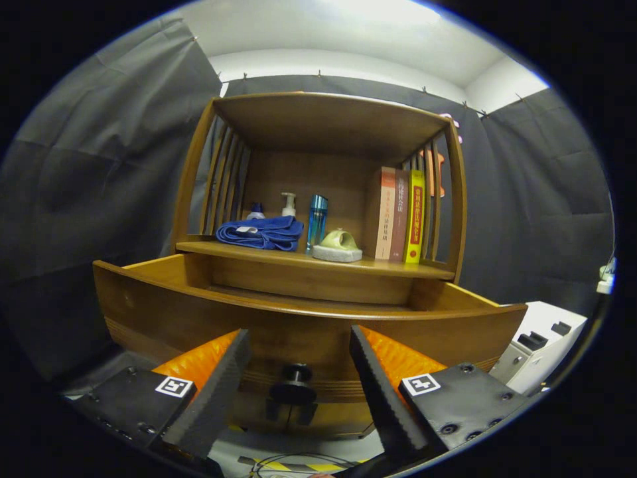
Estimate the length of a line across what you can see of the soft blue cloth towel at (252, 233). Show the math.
Real span ≈ 20.6 cm
Opposite edges: (215, 233), (301, 233)
Span in the image = 301 - 215 = 86 px
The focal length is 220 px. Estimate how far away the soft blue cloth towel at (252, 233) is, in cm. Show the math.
Depth = focal length * real span / span in the image = 220 * 20.6 / 86 = 52.7 cm
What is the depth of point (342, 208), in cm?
71.6
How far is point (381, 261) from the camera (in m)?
0.48
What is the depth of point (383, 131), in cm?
46.9
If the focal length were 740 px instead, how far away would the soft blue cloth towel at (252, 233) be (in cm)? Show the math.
Depth = focal length * real span / span in the image = 740 * 20.6 / 86 = 177.3 cm
